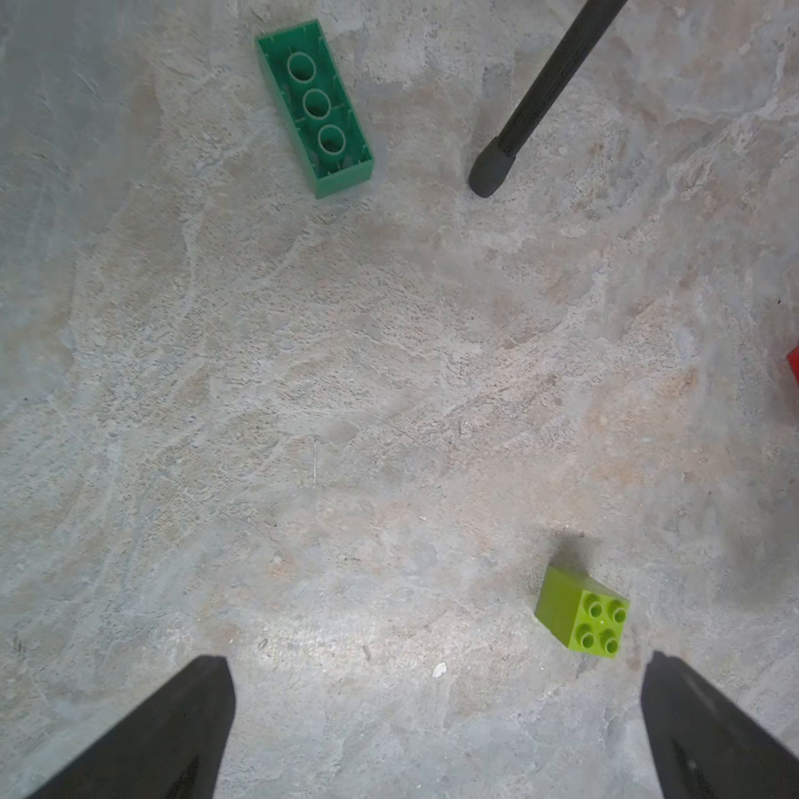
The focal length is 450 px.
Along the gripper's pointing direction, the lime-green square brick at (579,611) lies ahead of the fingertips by 10.9 centimeters.
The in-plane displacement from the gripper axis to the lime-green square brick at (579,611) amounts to 7.5 centimeters right and 10.6 centimeters down.
